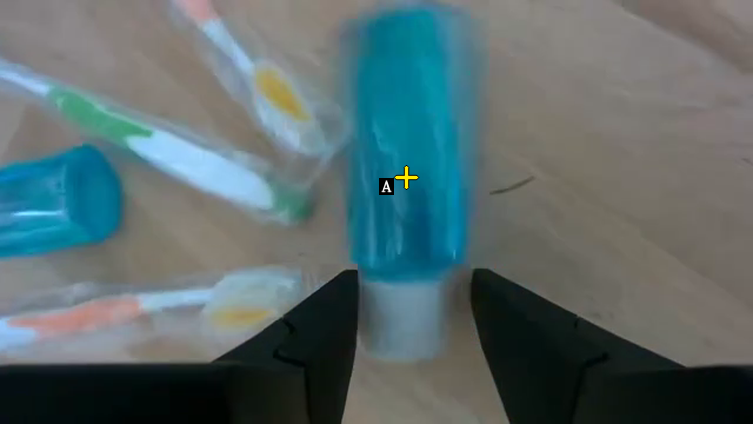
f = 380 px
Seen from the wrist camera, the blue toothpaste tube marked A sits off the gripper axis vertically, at 31 mm up.
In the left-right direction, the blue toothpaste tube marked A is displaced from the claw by 3 mm left.
